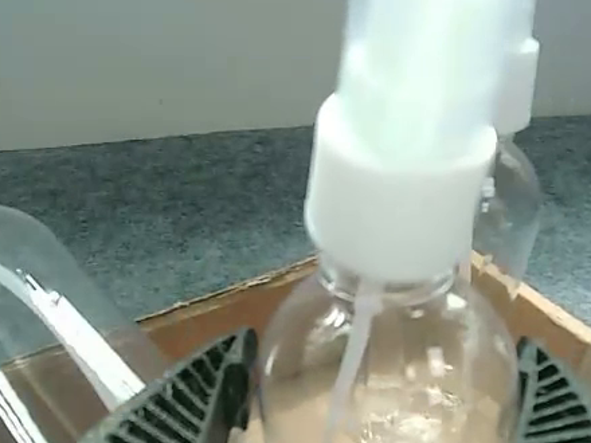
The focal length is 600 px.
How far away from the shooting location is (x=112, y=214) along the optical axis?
0.283 metres

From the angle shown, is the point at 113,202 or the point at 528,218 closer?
the point at 528,218

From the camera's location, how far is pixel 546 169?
0.344m

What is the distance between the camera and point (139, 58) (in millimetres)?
328

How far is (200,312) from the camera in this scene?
176mm

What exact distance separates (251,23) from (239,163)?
0.077 meters

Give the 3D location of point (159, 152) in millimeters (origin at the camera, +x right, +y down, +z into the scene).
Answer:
(-75, -38, 335)

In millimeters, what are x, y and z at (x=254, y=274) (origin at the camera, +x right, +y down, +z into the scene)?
(-17, 22, 253)

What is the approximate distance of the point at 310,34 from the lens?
34.3 centimetres

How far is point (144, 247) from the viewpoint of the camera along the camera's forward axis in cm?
26.4

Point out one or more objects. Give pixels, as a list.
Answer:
- upright capped bottle (400, 361)

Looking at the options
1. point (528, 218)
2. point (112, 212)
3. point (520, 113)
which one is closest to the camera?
point (520, 113)

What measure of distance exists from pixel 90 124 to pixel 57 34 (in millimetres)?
51

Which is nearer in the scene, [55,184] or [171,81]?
[55,184]

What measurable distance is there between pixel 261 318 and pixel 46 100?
8.17 inches

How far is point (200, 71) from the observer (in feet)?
1.114

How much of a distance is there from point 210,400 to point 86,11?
264mm

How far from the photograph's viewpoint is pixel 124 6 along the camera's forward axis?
1.021ft
